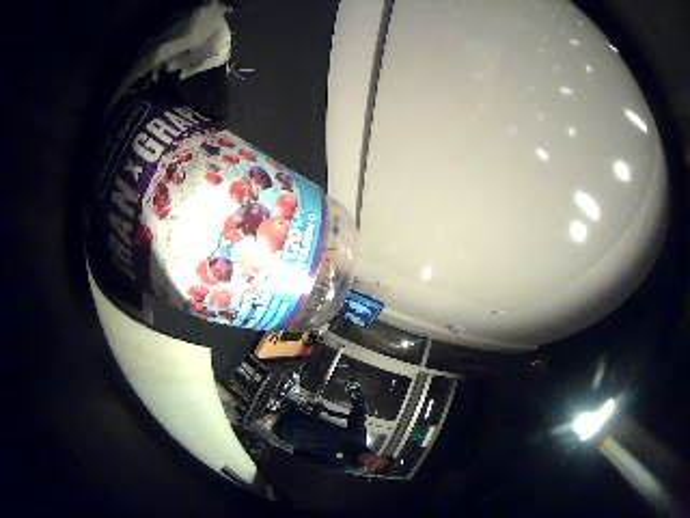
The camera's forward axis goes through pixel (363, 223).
How far is the spot at (432, 355) from the spot at (415, 223) in inches? Just the number. 107.1
How far is the spot at (326, 93) from the spot at (397, 115) in inches? Just the number. 8.8
How far is the spot at (354, 137) from the spot at (328, 80) in inches? Just the number. 7.2
How much distance separates the camera from the spot at (279, 115) in inches? Just the number. 12.6
What's the distance to the spot at (397, 115) from the camera position in inches? Just the number. 15.5
